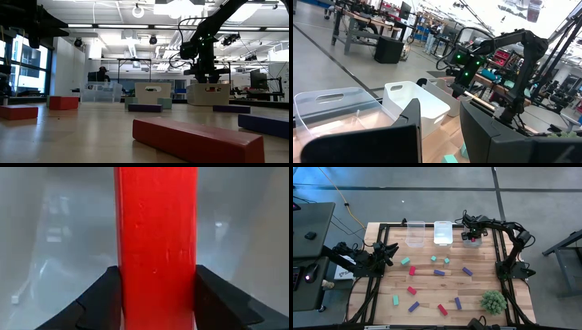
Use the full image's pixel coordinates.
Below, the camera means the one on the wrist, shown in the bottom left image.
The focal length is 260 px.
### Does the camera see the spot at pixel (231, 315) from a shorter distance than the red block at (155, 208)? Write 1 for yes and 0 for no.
1

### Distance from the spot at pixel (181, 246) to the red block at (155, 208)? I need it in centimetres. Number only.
1.7

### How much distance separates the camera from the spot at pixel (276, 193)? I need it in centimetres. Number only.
15.5

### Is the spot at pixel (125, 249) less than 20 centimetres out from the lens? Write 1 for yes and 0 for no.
1

